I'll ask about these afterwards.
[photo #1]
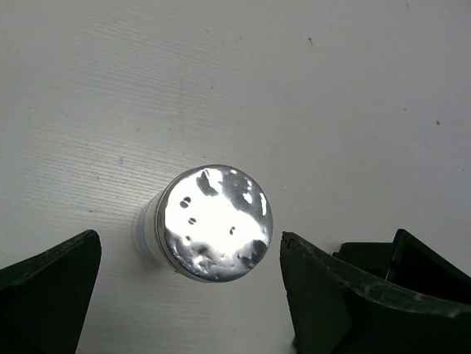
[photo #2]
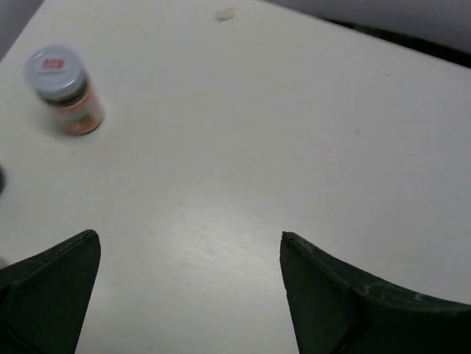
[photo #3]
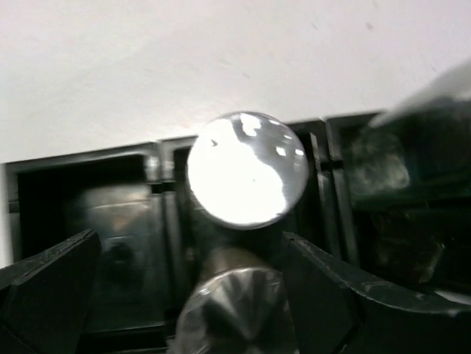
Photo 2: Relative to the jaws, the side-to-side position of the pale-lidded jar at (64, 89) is 14.1 cm to the left.
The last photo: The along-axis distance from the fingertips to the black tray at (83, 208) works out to 11.2 cm.
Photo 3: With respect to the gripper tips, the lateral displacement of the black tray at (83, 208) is 10.9 cm to the left.
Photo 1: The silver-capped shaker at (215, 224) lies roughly 1.4 cm from the fingertips.
